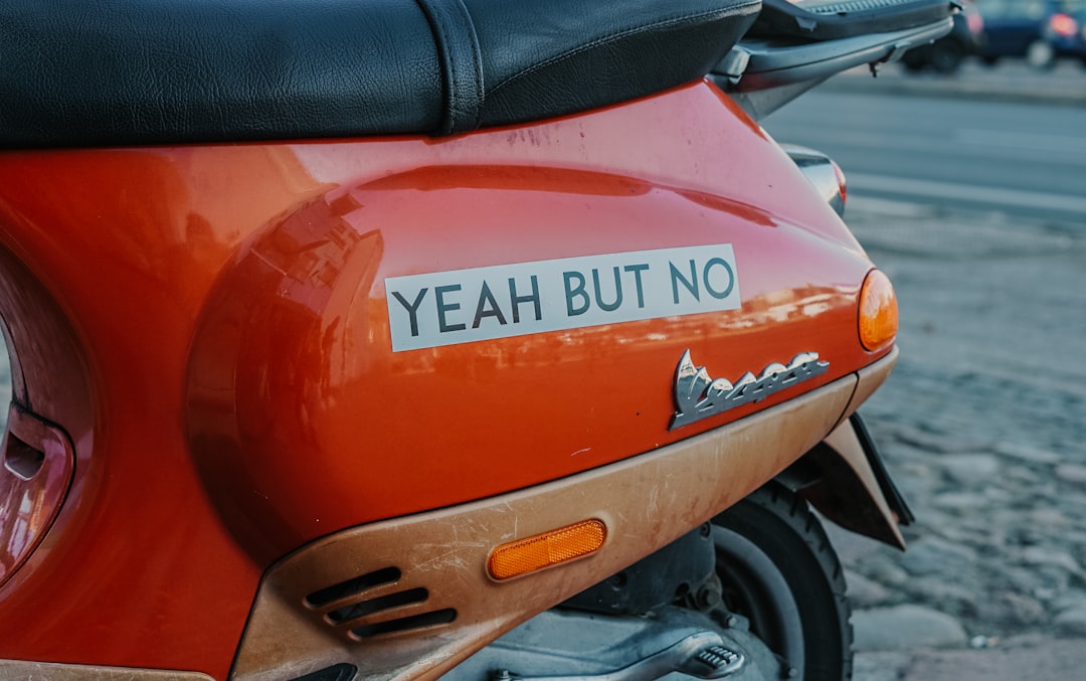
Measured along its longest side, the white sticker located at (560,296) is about 0.25 metres.
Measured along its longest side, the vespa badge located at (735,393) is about 0.12 metres.
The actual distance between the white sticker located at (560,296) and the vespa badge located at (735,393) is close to 0.19 metres.
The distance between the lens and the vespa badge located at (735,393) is 1.44 metres.
